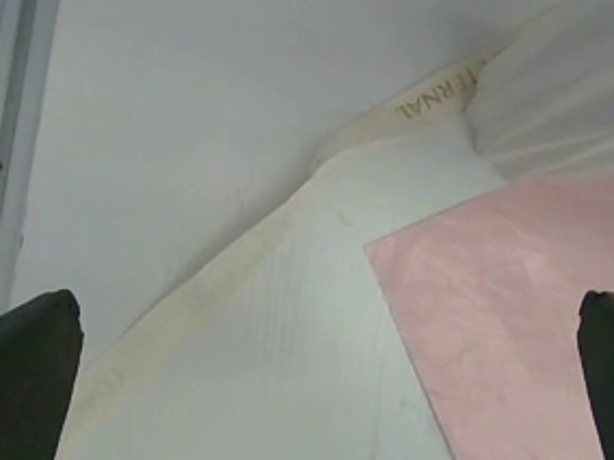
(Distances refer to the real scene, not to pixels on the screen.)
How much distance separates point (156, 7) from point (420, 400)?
0.859 feet

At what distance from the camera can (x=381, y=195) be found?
0.471 m

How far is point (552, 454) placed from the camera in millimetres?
472

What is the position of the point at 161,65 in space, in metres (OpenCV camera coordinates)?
(-0.080, -0.090, 0.468)

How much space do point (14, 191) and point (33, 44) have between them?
3.26 inches

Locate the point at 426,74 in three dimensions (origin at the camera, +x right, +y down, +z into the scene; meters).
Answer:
(0.068, -0.088, 0.475)

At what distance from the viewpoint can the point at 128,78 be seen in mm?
467

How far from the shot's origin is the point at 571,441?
1.551 feet

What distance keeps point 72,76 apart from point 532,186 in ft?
0.864

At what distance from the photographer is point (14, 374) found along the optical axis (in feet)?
0.399

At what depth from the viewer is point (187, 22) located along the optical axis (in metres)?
0.470

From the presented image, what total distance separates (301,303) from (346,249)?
39 millimetres

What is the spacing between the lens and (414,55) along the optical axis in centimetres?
47.5

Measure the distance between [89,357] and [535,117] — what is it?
0.263 metres

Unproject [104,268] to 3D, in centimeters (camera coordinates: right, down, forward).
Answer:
(-10.9, 2.1, 46.4)

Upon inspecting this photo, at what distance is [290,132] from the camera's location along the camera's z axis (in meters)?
0.470

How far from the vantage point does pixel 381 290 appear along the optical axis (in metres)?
0.470

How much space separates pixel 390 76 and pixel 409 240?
0.304ft
